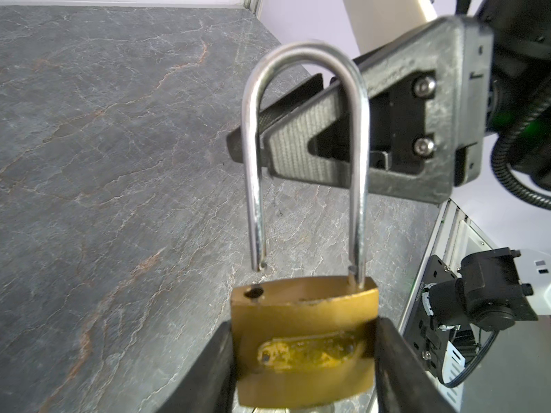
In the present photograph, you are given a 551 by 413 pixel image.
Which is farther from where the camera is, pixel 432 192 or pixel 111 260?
pixel 111 260

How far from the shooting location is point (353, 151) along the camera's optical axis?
81 millimetres

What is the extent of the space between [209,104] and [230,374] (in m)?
0.410

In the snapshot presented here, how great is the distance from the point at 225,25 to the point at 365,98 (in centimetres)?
61.4

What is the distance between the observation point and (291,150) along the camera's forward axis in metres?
0.082

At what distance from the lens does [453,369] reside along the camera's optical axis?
33.4 centimetres

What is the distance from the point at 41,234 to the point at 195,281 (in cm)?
15.0

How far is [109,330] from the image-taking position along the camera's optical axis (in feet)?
0.780

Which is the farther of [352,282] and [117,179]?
[117,179]

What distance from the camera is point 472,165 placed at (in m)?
0.091

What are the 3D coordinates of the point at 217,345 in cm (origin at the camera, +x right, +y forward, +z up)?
(-1.9, 8.1, -4.4)

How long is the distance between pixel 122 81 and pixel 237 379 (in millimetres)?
428

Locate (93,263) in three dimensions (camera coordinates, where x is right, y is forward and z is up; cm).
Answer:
(-18.2, 25.8, -5.4)

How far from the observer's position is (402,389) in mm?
62

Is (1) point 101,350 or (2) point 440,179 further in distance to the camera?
(1) point 101,350

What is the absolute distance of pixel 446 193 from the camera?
8.8cm

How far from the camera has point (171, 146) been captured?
351 millimetres

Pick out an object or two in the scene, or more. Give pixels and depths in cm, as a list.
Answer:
- brass padlock [306,322]: 8.4 cm
